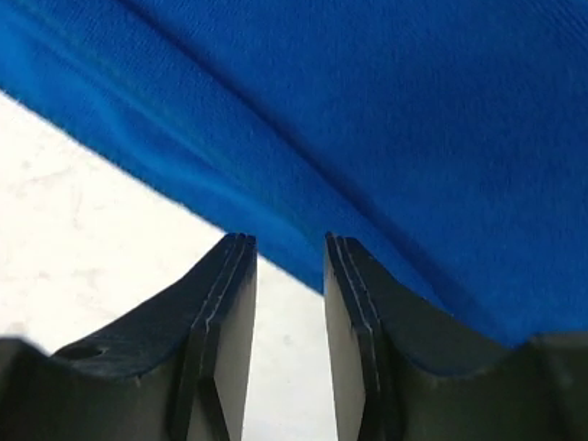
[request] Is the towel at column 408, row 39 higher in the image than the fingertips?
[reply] yes
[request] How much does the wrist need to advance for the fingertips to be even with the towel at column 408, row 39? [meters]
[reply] 0.044
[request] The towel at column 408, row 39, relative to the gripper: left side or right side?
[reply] right
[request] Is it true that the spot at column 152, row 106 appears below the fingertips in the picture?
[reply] no
